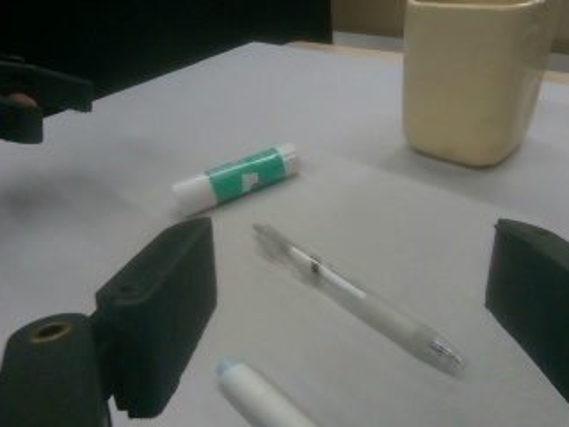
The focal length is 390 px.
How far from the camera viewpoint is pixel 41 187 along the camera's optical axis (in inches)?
14.10

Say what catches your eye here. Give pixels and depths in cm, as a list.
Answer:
- cup [475,75]: 24.2 cm
- pen [358,294]: 19.6 cm

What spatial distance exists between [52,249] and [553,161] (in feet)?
1.205

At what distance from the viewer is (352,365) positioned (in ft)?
0.568

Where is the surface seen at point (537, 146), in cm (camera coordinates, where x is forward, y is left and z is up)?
(29.1, -20.2, 5.3)

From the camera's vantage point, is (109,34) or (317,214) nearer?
(317,214)

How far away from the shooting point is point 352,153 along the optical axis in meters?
0.324

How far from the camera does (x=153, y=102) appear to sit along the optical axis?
49.9 cm

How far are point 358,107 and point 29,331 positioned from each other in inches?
14.92

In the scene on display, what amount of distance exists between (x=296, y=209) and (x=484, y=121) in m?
0.144

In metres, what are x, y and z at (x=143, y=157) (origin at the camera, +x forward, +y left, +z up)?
(0.378, 0.133, 0.053)

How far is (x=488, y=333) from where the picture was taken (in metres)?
0.173

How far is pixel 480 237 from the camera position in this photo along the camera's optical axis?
0.732ft

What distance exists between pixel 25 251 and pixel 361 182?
24.4cm

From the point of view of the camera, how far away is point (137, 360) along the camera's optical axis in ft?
0.231

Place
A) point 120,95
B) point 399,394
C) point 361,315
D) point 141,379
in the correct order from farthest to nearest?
point 120,95, point 361,315, point 399,394, point 141,379

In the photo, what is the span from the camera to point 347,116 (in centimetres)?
38.6

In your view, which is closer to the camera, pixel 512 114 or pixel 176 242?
pixel 176 242
